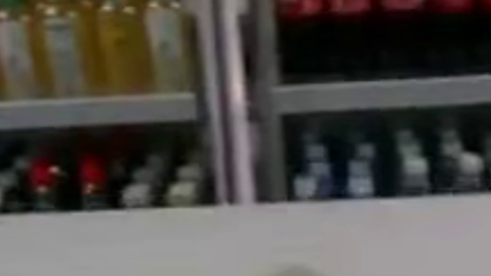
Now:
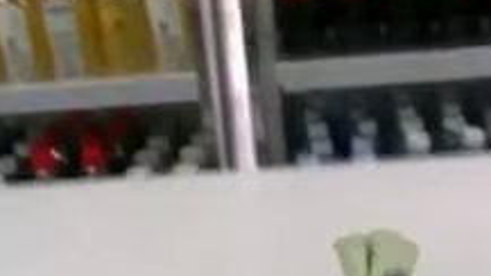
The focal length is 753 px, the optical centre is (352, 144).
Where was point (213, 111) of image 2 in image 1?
[212, 132]
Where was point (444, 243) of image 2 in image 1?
out of view
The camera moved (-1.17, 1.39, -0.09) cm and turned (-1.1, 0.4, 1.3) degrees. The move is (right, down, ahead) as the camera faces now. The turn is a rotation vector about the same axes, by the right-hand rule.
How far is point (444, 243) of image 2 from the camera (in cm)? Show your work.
Match in image 1: out of view, so can't triangulate
Depth ≈ 44.3 cm
